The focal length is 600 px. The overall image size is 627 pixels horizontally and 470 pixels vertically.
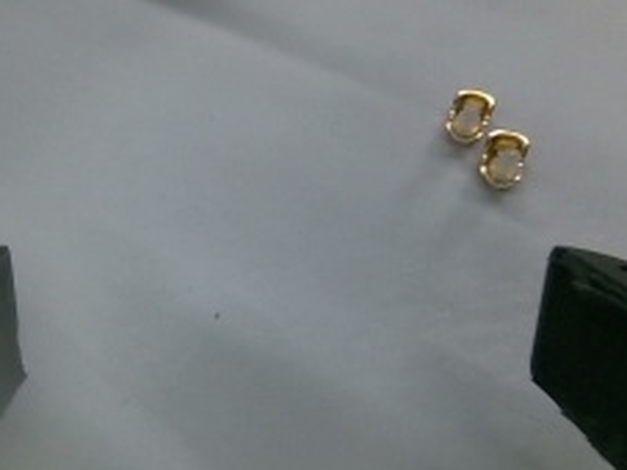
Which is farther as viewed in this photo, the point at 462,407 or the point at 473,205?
the point at 473,205

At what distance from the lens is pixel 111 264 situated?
13.2cm

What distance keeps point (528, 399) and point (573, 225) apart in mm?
42

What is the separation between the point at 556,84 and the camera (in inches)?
6.40

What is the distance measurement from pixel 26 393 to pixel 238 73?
0.10 m

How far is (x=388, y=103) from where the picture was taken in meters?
0.16

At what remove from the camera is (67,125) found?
0.15 metres

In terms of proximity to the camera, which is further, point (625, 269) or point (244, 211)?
point (244, 211)

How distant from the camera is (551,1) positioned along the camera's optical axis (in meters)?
0.18

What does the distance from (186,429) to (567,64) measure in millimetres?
132

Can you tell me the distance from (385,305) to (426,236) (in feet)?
0.06

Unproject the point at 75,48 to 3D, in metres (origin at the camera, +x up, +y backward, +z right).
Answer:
(0.054, -0.165, -0.069)

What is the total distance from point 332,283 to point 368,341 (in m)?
0.01

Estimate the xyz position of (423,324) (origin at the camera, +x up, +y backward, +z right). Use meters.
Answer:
(-0.019, -0.129, 0.022)

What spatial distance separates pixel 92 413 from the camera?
0.378 ft

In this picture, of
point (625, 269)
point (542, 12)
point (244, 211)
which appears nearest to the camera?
point (625, 269)

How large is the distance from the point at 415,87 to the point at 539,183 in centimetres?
3.9

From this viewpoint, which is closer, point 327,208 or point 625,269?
point 625,269

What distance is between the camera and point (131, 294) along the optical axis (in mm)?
128

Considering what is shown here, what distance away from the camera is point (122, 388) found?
0.388ft

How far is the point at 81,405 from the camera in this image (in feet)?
0.38

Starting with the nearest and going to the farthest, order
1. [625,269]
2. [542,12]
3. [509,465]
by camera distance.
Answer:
[625,269], [509,465], [542,12]

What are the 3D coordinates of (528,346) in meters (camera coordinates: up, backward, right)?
(-0.022, -0.128, 0.042)
